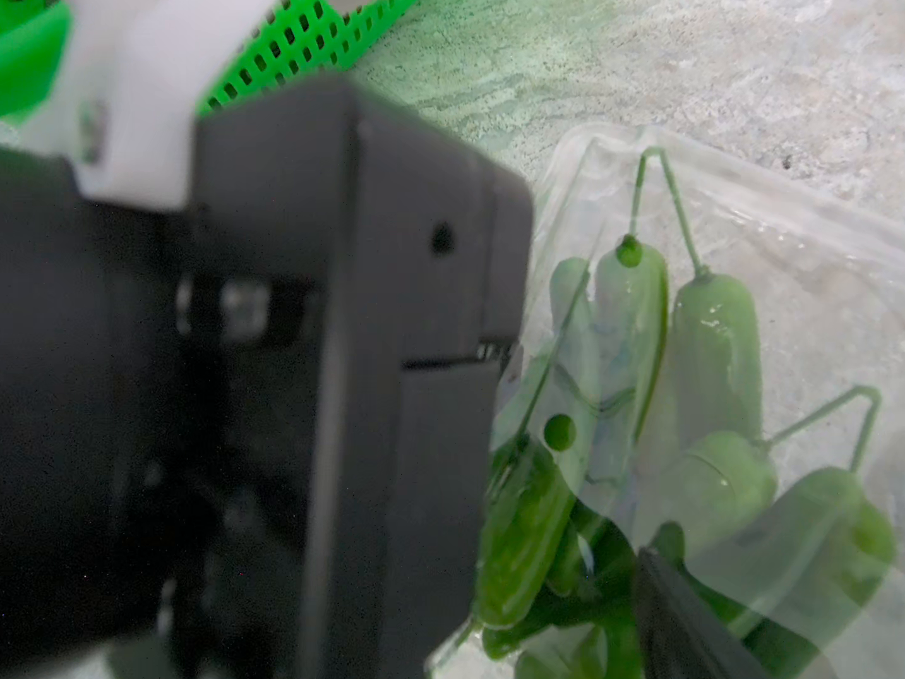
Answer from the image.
<question>What's the planar correction from the current tool axis to the green basket at pixel (2, 84) (cm)?</question>
<answer>left by 11.0; up by 9.1</answer>
<question>How far is it from the fingertips to the container at pixel (882, 311) (cm)? Digits only.</question>
<answer>18.6</answer>
<question>Would a 2 centimeters advance of the TCP along its approach vector fall short of the green basket at pixel (2, 84)? Reply YES or NO.</question>
<answer>YES</answer>
